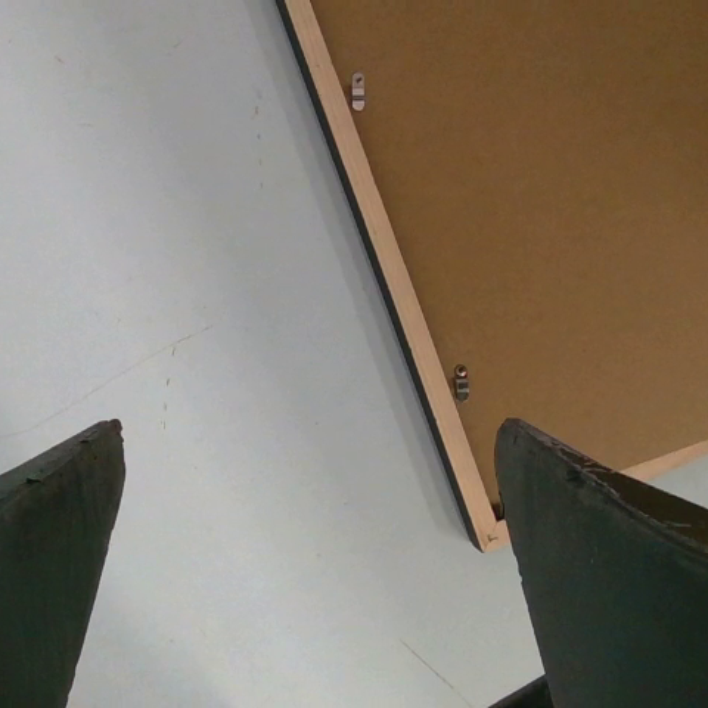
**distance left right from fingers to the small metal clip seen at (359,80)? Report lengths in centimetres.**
right 3.0

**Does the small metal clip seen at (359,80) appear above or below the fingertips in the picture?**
above

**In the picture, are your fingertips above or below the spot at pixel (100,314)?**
below

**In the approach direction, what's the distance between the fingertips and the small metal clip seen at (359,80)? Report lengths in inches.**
11.9

